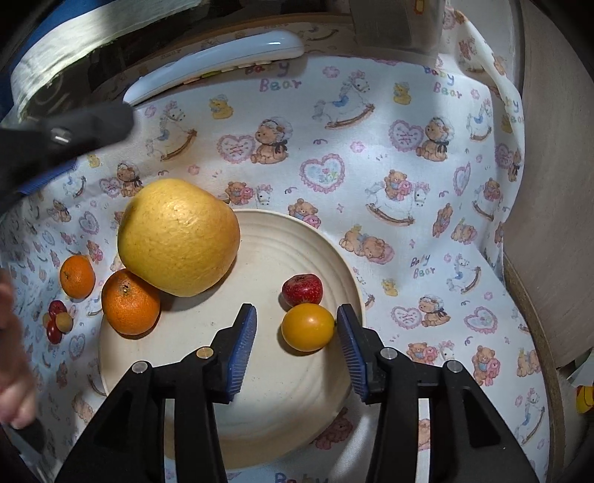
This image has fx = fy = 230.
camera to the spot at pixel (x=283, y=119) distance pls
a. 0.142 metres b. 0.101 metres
a
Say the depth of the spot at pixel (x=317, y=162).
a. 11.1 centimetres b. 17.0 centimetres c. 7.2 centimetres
b
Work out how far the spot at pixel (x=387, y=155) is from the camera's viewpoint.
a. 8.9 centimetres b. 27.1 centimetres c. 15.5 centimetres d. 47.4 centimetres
c
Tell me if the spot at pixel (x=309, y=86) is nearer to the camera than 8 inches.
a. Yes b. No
a
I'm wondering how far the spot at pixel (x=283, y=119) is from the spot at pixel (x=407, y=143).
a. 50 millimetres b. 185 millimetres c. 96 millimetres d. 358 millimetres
c
